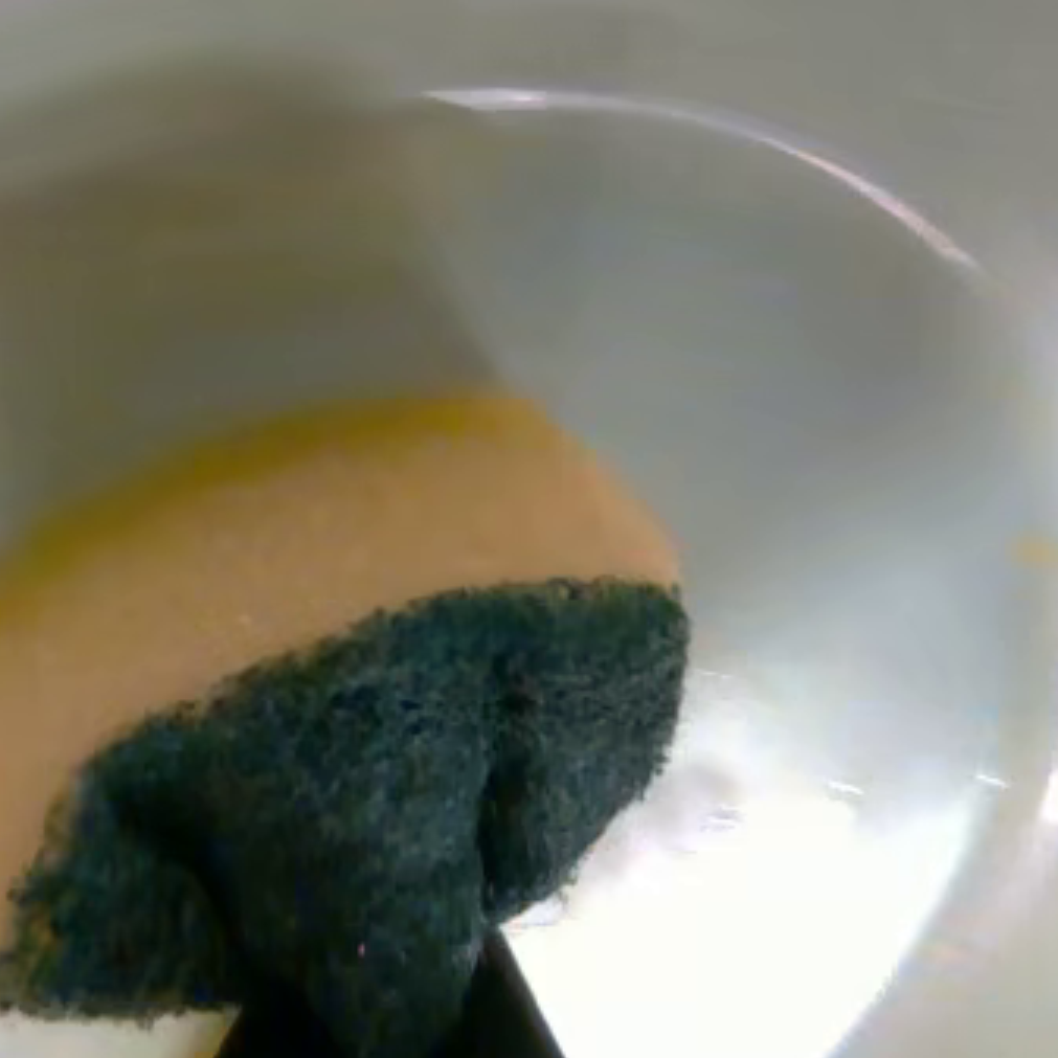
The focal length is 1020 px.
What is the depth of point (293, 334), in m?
0.08
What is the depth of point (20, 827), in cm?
7.8
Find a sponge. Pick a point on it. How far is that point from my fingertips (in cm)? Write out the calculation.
Where the fingertips would meet: at (388, 925), depth: about 9.5 cm
Sponge: at (274, 733), depth: about 7.3 cm
Forward = object depth - fingertip depth = 7.3 - 9.5 = -2.2 cm
Right of the fingertips: about -0.8 cm
Down from the fingertips: about -2.2 cm
Distance = sqrt(forward^2 + right^2 + down^2) = sqrt((-2.2)^2 + (-0.8)^2 + (-2.2)^2) = 3.2 cm
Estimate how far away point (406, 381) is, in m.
0.08
